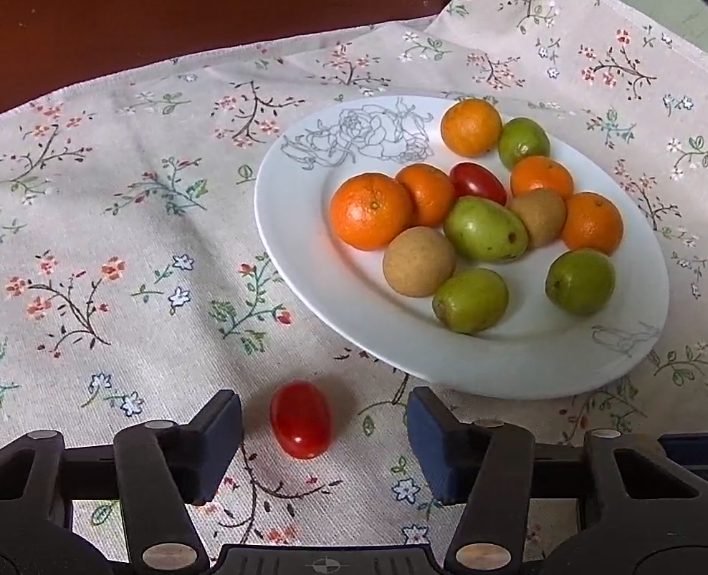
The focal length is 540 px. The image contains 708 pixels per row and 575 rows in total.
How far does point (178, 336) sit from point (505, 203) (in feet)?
0.536

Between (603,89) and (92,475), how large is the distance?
40.1 centimetres

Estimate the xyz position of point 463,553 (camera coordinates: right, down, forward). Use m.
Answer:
(0.015, 0.035, 0.064)

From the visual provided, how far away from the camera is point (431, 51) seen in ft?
1.223

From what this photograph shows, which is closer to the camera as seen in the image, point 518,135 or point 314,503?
point 314,503

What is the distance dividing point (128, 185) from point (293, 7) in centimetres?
18.4

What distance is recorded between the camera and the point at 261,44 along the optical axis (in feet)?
1.108

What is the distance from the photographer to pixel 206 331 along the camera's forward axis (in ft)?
0.641

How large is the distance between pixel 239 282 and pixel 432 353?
0.277 feet

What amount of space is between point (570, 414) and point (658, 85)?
262mm

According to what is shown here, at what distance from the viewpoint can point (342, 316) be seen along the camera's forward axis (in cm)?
19.3

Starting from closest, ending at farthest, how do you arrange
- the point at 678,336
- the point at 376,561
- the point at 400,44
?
the point at 376,561 < the point at 678,336 < the point at 400,44

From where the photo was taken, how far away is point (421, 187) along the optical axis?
0.230m

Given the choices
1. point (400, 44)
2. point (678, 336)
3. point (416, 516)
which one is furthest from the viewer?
point (400, 44)

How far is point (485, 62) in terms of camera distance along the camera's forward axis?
39.0 centimetres

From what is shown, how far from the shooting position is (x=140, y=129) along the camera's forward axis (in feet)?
0.889

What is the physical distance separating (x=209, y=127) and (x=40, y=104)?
0.367ft

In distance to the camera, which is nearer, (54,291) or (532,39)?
(54,291)

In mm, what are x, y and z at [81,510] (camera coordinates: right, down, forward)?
(-86, 72, 144)

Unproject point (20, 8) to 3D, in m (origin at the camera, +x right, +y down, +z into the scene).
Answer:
(-0.185, -0.156, 0.227)

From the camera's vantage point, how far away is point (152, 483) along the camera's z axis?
0.079 meters

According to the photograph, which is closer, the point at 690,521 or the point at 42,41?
the point at 690,521

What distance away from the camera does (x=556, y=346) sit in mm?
203
